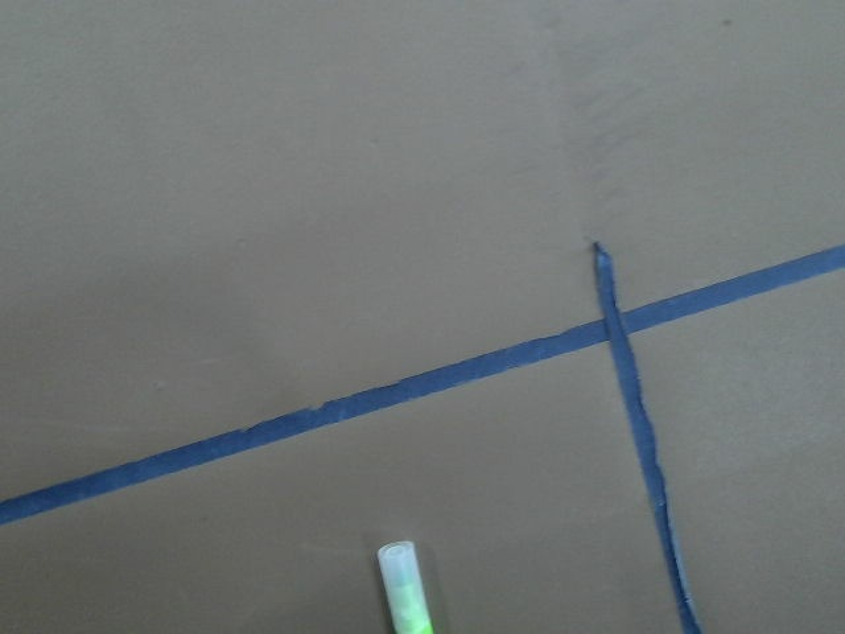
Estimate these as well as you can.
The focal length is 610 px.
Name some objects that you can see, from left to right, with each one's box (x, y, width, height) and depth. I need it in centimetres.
- blue tape strip: [0, 246, 845, 278]; 27.1 cm
- green and white tube: [378, 542, 55, 92]; 27.5 cm
- blue tape strip: [595, 243, 106, 391]; 27.3 cm

